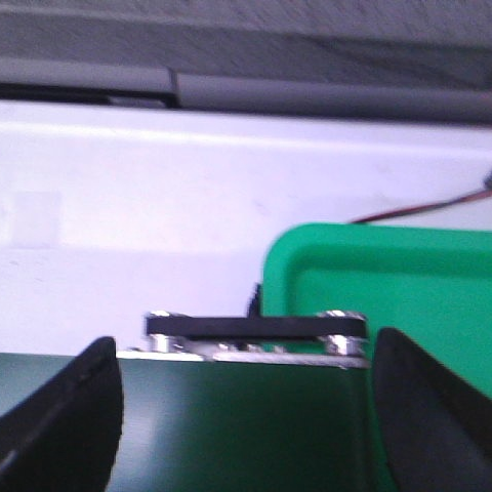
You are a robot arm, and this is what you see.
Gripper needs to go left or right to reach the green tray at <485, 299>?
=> Right
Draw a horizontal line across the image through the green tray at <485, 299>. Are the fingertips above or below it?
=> Below
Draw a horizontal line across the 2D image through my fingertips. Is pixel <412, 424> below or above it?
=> Below
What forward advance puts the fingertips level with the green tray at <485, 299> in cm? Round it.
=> 20cm
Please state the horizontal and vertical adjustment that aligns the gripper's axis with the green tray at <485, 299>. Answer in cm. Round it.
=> 15cm right and 9cm down
